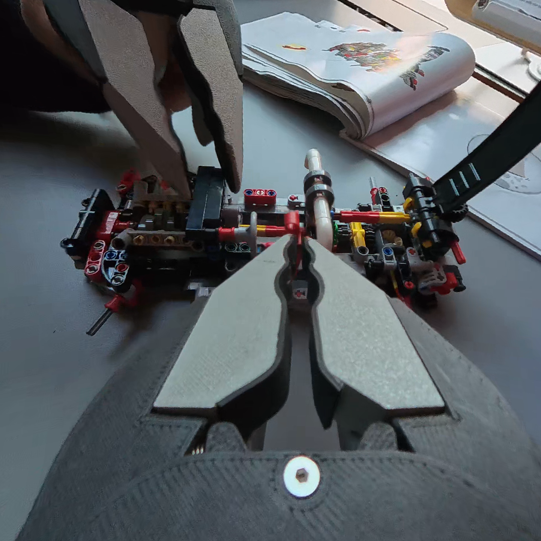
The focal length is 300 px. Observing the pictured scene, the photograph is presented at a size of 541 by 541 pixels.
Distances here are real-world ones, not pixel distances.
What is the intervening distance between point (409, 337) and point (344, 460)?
40 millimetres

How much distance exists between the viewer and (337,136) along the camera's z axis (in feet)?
0.961

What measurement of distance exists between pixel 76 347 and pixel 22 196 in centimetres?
13.4

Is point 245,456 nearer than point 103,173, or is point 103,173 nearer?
point 245,456

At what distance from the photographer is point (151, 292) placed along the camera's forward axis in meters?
0.196

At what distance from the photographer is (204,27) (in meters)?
0.173

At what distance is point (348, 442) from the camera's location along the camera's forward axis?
144 mm

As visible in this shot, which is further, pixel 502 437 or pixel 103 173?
pixel 103 173

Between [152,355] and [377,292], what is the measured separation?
0.068 meters

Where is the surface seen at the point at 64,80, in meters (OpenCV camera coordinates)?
(-0.150, -0.141, 0.241)

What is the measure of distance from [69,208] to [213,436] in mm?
230

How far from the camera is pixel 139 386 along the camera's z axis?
2.83 inches

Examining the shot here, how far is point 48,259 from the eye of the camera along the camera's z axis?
8.20 inches

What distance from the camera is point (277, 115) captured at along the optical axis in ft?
1.016

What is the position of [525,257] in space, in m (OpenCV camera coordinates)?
(0.200, -0.010, 0.215)

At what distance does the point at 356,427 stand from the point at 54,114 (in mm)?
357

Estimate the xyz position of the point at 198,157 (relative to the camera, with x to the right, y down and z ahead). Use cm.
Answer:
(-5.9, -9.8, 26.8)

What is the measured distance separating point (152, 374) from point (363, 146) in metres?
0.277

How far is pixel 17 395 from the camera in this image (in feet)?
0.537

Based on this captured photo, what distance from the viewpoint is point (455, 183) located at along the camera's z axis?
0.157 m
